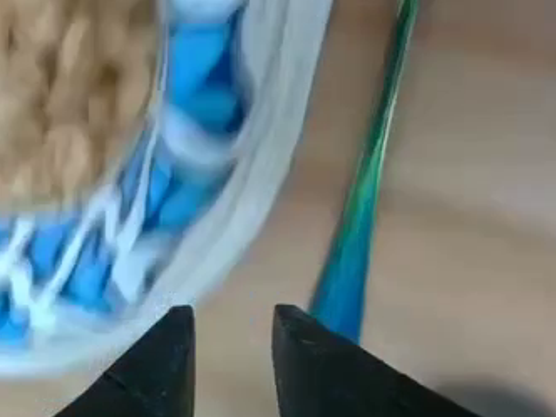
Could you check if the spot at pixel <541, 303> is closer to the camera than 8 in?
Yes

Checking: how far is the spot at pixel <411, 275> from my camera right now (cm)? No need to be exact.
I'd estimate 16 cm.

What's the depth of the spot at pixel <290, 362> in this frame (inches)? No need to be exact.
It's about 4 in away.

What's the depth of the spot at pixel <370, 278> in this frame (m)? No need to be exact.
Depth: 0.16 m.

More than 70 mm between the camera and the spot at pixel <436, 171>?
Yes

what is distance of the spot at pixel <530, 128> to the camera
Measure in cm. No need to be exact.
The depth is 13 cm.

